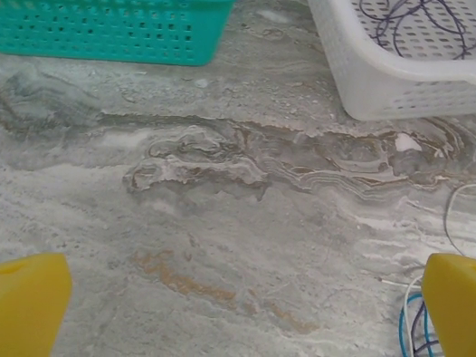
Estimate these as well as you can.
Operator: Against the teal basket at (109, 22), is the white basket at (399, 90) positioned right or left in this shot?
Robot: right
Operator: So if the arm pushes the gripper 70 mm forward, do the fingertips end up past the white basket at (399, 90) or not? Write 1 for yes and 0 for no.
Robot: 0
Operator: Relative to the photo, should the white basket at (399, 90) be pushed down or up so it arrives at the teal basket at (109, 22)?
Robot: up
